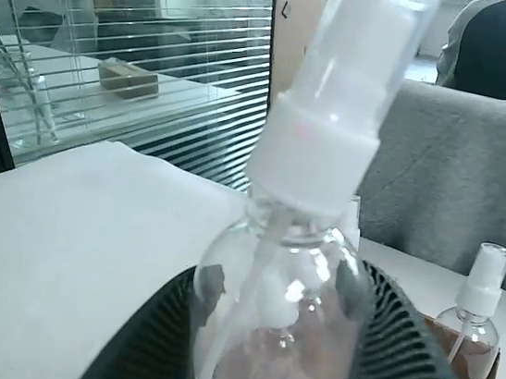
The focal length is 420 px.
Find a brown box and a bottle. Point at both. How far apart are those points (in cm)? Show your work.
Brown box: pixel (125, 79), depth ≈ 91.0 cm
Bottle: pixel (466, 333), depth ≈ 29.0 cm
Difference across the image ≈ 61.3 cm
Depth difference = 91.0 - 29.0 = 62.0 cm
Distance = sqrt(difference across the image^2 + depth difference^2) = sqrt(61.3^2 + 62.0^2) = 87.2 cm
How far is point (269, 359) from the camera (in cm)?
10.0
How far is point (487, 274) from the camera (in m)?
0.272
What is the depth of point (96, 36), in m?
0.831
